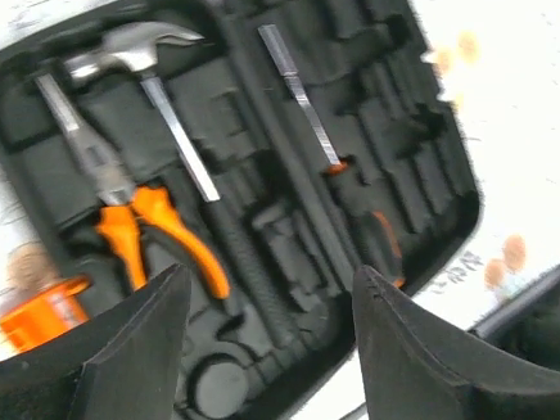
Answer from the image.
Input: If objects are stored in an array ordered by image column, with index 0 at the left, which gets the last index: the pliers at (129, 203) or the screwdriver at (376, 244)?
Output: The screwdriver.
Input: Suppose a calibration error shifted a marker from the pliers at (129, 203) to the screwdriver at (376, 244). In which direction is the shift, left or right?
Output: Right.
